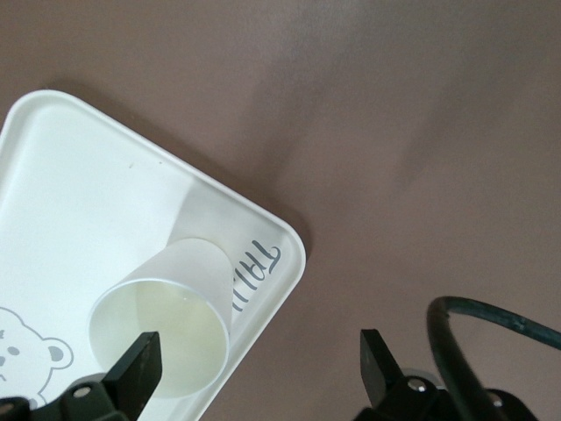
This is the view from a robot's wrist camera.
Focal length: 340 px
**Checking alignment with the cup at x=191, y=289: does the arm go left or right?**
Left

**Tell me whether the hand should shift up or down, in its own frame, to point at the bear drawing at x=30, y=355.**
Down

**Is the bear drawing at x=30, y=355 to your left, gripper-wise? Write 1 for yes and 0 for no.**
1

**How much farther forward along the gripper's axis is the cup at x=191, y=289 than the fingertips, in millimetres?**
Roughly 9 mm

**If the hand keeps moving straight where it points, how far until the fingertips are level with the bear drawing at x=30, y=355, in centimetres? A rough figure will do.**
Roughly 11 cm

